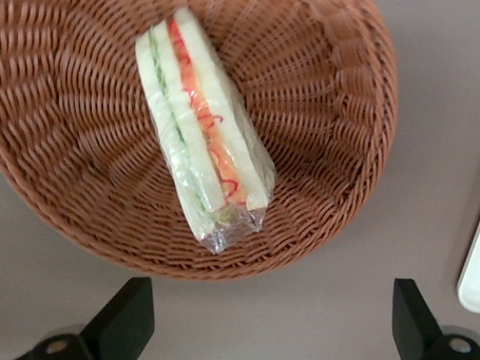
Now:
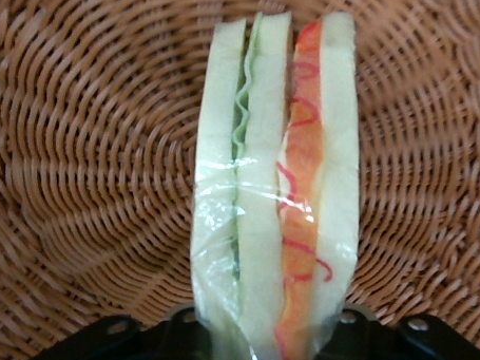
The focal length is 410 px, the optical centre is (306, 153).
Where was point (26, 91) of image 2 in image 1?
[74, 92]
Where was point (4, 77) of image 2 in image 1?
[61, 89]
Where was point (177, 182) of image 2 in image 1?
hidden
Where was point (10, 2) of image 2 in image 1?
[51, 47]
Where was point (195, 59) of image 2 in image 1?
hidden
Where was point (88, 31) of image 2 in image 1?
[93, 49]
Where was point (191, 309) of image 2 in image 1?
on the gripper
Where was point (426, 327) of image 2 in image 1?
on the gripper
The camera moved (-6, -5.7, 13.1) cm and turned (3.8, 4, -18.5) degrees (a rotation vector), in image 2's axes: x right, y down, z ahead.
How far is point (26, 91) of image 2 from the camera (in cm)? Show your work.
Same point in image 1: (74, 92)
Lens distortion: small
Corrected for the turn = (74, 92) rotated by (-3.8, -4, 18.5) degrees = (67, 40)
Parallax in y = 40 - 91 = -51 px
Pixels from centre = 40 - 153 = -113 px
Depth = (focal length × move down - pixels from centre × move ahead) / parallax = (410 × (-5.7) - (-113) × 13.1) / (-51) = (-2337 - (-1480.3)) / (-51) = -856.7 / (-51) = 16.8 cm
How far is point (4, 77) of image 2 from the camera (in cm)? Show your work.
Same point in image 1: (61, 89)
Lens distortion: small
Corrected for the turn = (61, 89) rotated by (-3.8, -4, 18.5) degrees = (55, 33)
Parallax in x = 55 - 4 = 51 px
Pixels from centre = 55 - 306 = -251 px
Depth = (focal length × move right - pixels from centre × move ahead) / parallax = (410 × (-6) - (-251) × 13.1) / 51 = (-2460 - (-3288.1)) / 51 = 828.1 / 51 = 16.2 cm
